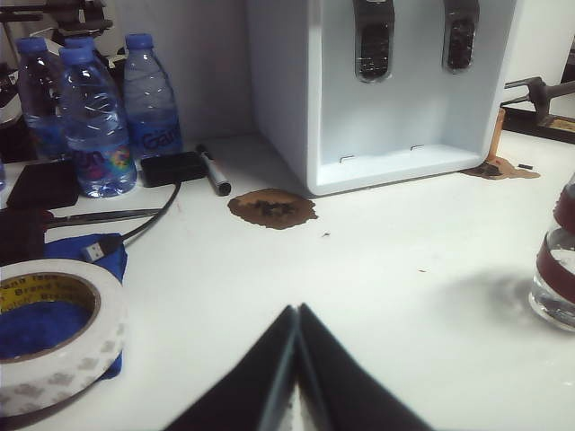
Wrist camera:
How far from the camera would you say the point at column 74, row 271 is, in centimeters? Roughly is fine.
approx. 30 centimeters

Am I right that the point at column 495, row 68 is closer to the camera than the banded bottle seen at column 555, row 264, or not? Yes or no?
no

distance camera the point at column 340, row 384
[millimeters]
approx. 67 millimeters

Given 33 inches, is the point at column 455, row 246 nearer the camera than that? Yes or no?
yes

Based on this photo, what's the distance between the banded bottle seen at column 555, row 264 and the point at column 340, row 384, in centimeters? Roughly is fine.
approx. 27 centimeters

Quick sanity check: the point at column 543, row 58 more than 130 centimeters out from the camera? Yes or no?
no

